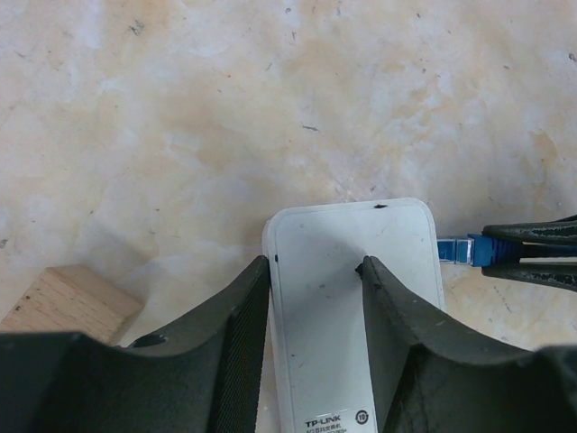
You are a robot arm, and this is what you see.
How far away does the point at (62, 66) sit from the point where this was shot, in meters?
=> 0.162
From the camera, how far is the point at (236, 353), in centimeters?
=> 8.2
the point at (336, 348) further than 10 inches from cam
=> No.
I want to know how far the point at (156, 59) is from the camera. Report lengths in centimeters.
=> 16.8
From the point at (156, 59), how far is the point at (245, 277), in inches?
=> 4.2
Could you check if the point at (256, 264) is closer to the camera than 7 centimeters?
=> No.
